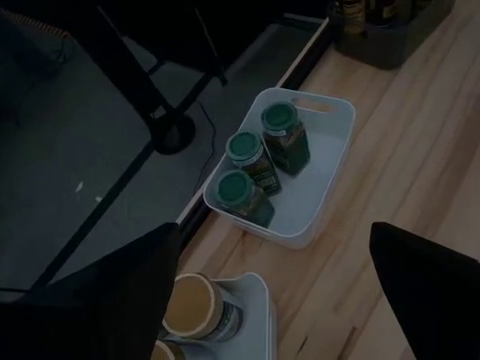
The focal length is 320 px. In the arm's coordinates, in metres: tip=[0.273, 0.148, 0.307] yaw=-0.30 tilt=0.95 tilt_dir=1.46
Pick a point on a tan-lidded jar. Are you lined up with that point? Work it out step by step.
Tan-lidded jar: pixel (203, 315)
Going straight down, the gripper lands at: (331, 346)
Offset right in the image ≈ -0.107 m
Offset up in the image ≈ 0.016 m
Image right, in the arm's axes = (cos(yaw), sin(yaw)) = (cos(-0.30), sin(-0.30)) = (0.955, -0.296)
Image up, in the arm's axes = (-sin(yaw), cos(yaw)) = (0.296, 0.955)
Move = offset right · image right + offset up · image up = -0.107 · (0.955, -0.296) + 0.016 · (0.296, 0.955) = (-0.097, 0.047) m
Goal = tip + move = (0.273, 0.148) + (-0.097, 0.047) = (0.176, 0.195) m
Length of the move = √((-0.097)² + 0.047²) = 0.108 m
Lined up (within 0.02 m)? 0.108 ≥ 0.02, so no
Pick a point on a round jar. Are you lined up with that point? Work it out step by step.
Round jar: pixel (283, 126)
Going straight down, the gripper lands at: (331, 346)
Offset right in the image ≈ -0.018 m
Offset up in the image ≈ 0.220 m
Image right, in the arm's axes = (cos(yaw), sin(yaw)) = (cos(-0.30), sin(-0.30)) = (0.955, -0.296)
Image up, in the arm's axes = (-sin(yaw), cos(yaw)) = (0.296, 0.955)
Move = offset right · image right + offset up · image up = -0.018 · (0.955, -0.296) + 0.220 · (0.296, 0.955) = (0.048, 0.215) m
Goal = tip + move = (0.273, 0.148) + (0.048, 0.215) = (0.321, 0.363) m
Length of the move = √(0.048² + 0.215²) = 0.220 m
Lined up (within 0.02 m)? 0.220 ≥ 0.02, so no
